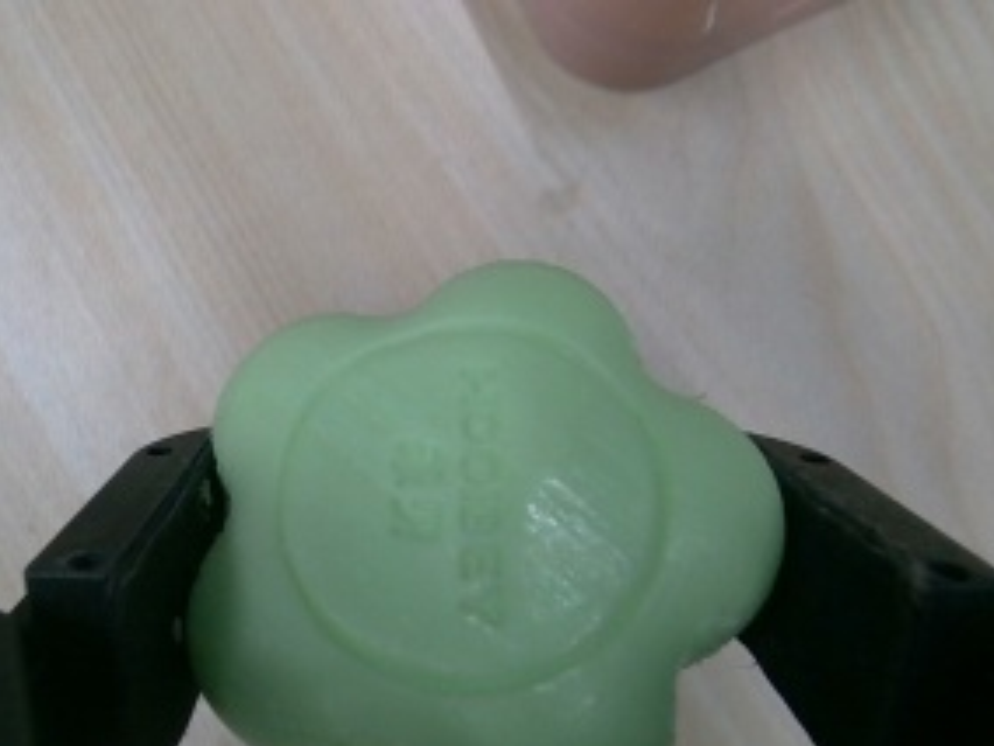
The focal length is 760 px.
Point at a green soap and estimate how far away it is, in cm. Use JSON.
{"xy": [498, 548], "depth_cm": 7.1}
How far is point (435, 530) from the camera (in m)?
0.072
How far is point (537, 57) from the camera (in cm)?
14.9
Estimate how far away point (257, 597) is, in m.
0.076
